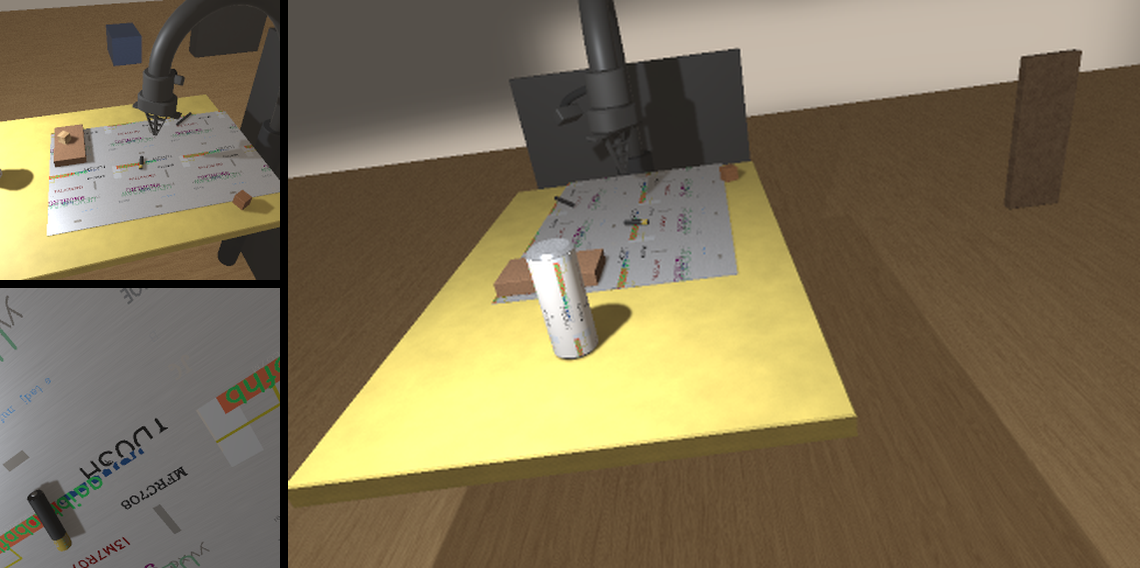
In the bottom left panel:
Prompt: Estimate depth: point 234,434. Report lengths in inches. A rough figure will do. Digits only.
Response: 8

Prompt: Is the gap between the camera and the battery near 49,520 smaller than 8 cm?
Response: no

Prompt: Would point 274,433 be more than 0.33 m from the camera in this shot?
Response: no

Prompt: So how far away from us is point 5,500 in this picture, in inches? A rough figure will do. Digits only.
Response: 8

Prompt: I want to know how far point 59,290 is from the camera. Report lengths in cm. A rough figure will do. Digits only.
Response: 16

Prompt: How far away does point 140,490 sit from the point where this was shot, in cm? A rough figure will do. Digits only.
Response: 21

